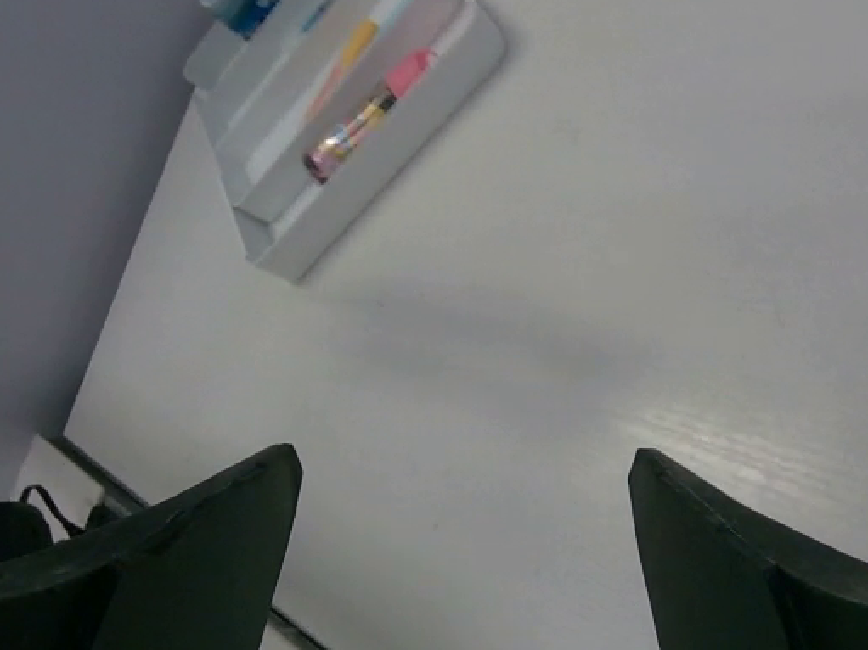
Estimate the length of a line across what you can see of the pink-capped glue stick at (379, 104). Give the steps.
Real span ≈ 13.1 cm
Edges: (311, 173), (431, 53)
Span in the image = √((431 - 311)² + (173 - 53)²) = 170 px
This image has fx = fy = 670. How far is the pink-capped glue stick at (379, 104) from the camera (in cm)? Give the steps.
Distance from the camera = focal length · real span / span in the image = 670 · 13.1 / 170 = 51.6 cm
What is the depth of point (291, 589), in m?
0.485
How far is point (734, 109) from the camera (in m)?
0.374
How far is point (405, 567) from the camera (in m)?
0.429
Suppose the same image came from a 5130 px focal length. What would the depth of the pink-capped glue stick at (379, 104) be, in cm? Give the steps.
Distance from the camera = focal length · real span / span in the image = 5130 · 13.1 / 170 = 395.3 cm
